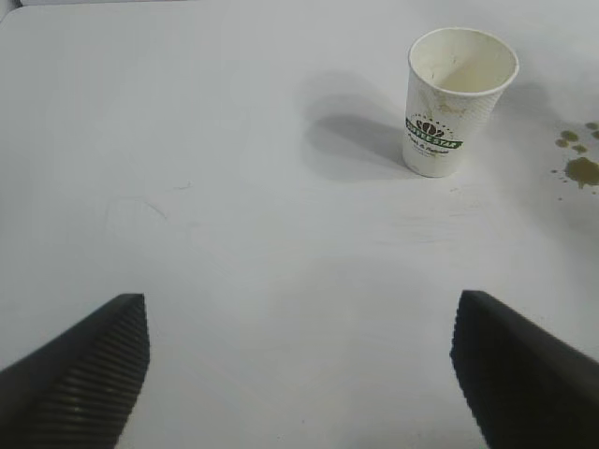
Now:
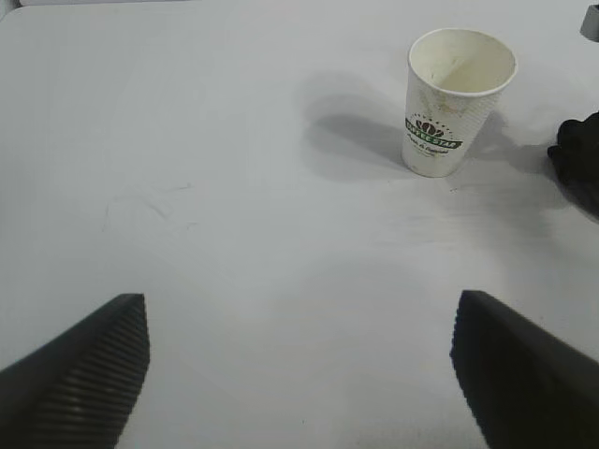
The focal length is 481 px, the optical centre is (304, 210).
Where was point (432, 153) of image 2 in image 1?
[433, 154]
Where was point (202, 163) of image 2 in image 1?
[202, 163]
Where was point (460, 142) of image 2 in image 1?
[460, 142]
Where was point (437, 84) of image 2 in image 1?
[437, 84]
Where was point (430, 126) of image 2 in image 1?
[430, 126]
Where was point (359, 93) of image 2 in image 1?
[360, 93]
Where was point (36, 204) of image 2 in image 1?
[36, 204]
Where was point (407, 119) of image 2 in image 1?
[408, 119]
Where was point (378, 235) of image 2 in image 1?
[378, 235]
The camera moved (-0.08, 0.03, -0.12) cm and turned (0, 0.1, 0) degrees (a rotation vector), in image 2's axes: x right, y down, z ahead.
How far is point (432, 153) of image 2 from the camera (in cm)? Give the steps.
Same point in image 1: (433, 154)
Lens distortion: small
Corrected for the turn = (433, 154) rotated by (0, -0.1, 0) degrees = (432, 154)
Shift in y = 154 - 153 = 1 px, too small to triangulate
Estimated depth ≈ 43.6 cm
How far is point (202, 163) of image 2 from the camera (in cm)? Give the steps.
Same point in image 1: (202, 163)
Lens distortion: small
Corrected for the turn = (202, 163) rotated by (0, -0.1, 0) degrees = (201, 163)
Shift in x = 201 - 202 = -1 px, too small to triangulate
Estimated depth ≈ 48.0 cm
